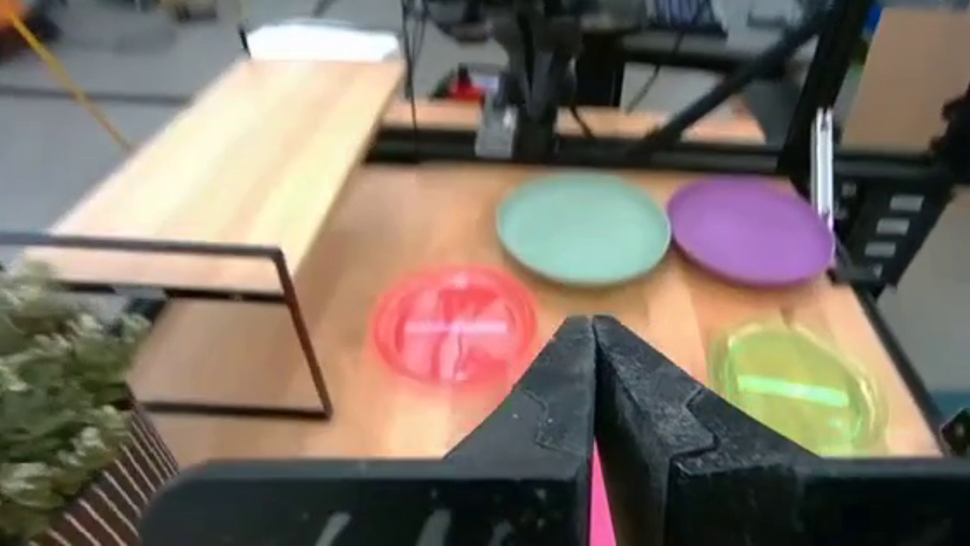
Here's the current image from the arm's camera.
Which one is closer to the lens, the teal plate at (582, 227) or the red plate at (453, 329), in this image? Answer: The red plate
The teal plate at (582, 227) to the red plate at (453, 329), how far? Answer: 20.6 centimeters
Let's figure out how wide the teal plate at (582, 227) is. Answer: 19.4 centimeters
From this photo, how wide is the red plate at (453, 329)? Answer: 15.4 centimeters
